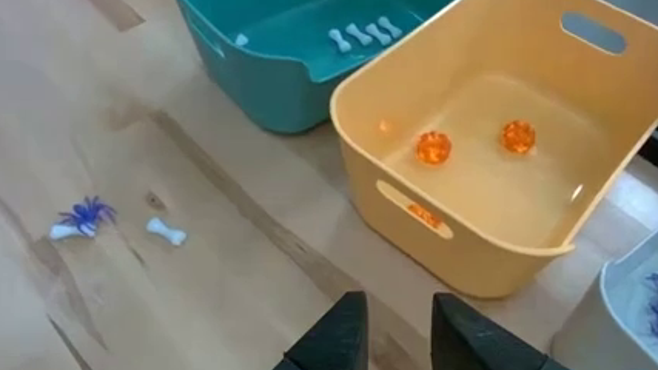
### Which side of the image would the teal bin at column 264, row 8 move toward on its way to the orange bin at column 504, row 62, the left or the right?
right

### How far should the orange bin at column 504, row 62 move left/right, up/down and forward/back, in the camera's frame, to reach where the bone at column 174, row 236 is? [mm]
left: 220 millimeters; down: 131 millimeters; back: 74 millimeters

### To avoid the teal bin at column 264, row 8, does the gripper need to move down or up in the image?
down

